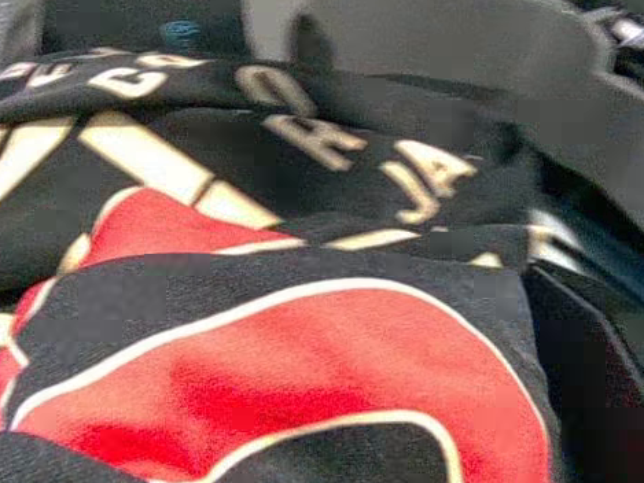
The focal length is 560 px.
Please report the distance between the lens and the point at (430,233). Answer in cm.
Approximately 10 centimetres
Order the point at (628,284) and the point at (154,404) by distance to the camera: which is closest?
The point at (154,404)
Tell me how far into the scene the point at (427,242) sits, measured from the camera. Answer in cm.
Approximately 10 centimetres
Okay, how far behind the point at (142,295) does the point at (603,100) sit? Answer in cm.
Approximately 29 centimetres
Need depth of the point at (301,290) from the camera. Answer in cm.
Approximately 7 centimetres
